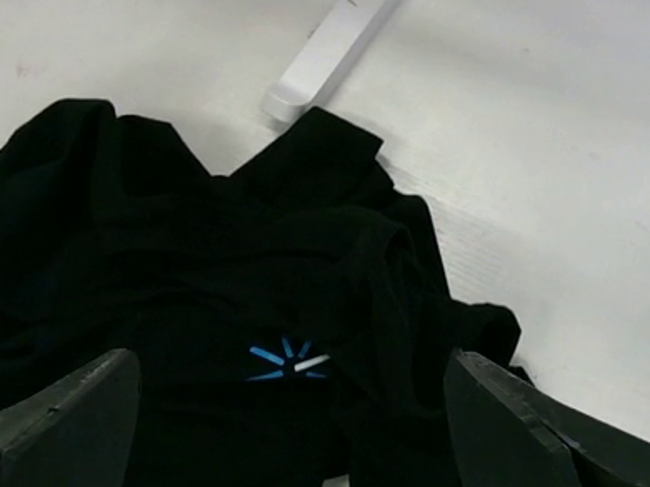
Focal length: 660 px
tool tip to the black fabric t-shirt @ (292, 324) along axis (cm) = 11.8
